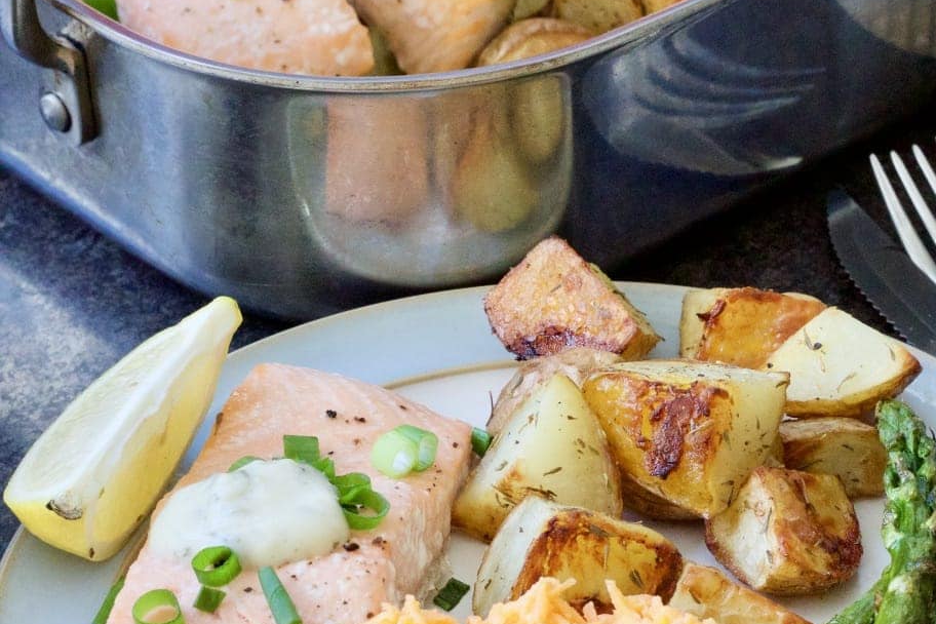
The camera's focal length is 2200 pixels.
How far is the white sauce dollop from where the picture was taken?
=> Its depth is about 20.8 inches.
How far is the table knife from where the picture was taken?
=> Its depth is about 26.0 inches.
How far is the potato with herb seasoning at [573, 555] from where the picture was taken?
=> Its depth is about 20.8 inches.
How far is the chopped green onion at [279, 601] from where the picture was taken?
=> Its depth is about 20.2 inches.
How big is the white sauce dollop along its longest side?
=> It's about 1.8 inches long.
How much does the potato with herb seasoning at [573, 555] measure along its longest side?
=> Best guess, 1.9 inches.
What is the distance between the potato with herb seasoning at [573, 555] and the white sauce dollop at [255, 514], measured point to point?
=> About 3.0 inches apart.
